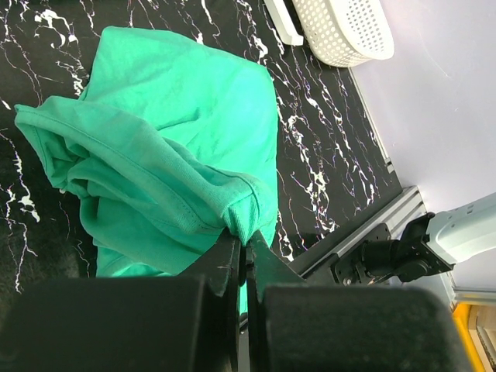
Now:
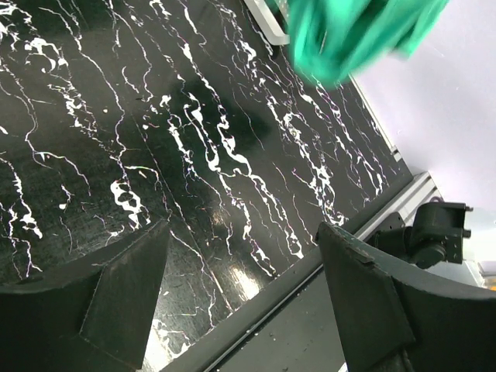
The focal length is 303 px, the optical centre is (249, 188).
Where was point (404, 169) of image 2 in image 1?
[395, 181]
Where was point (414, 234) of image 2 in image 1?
[400, 248]
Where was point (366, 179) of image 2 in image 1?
[359, 188]
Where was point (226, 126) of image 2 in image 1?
hidden
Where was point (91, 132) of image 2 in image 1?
hidden
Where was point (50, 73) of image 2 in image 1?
[59, 49]
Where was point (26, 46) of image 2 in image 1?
[36, 18]
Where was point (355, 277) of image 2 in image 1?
on the gripper
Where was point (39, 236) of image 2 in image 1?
[37, 220]
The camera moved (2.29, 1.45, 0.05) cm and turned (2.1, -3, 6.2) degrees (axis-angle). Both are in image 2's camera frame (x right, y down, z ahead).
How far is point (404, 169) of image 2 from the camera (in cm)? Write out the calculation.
Same point in image 1: (395, 181)
Lens distortion: small
Without the rotation = (395, 181) rotated by (-2.1, 3, -6.2) degrees = (414, 175)
Parallax in x = 414 - 404 = 10 px
Pixels from centre = 414 - 249 = 165 px
Depth = (focal length · move right - pixels from centre · move ahead) / parallax = (303 · 2.29 - 165 · 0.05) / 10 = (693.87 - 8.25) / 10 = 685.62 / 10 = 68.6 cm
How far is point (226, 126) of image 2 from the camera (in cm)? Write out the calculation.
Same point in image 1: hidden, so can't triangulate
Depth by eye ≈ 45.3 cm
